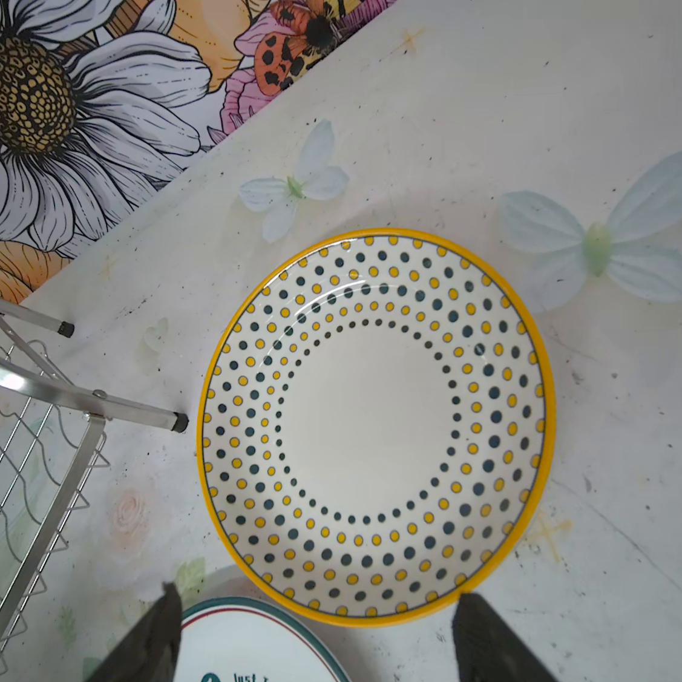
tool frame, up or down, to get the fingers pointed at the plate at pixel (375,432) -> down
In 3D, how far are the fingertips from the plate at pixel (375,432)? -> approx. 170 millimetres
